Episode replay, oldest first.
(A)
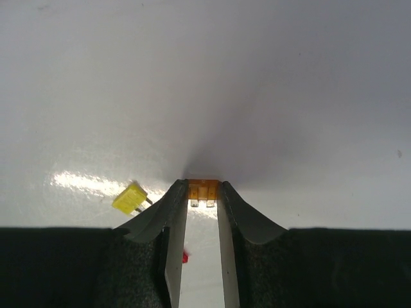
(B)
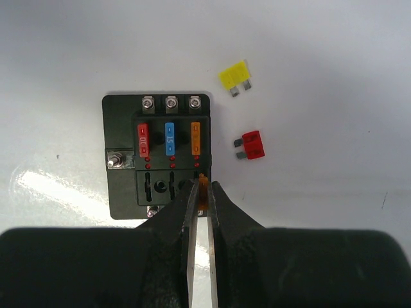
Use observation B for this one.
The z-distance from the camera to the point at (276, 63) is 6.8 in.
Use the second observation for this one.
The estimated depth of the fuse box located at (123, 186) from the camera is 6.8 in.
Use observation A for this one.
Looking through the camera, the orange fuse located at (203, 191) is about 6.0 in away.
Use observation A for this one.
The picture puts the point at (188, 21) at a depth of 4.7 in.
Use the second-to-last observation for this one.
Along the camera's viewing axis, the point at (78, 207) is 6.2 in out.
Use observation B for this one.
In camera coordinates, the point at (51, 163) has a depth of 6.8 in.
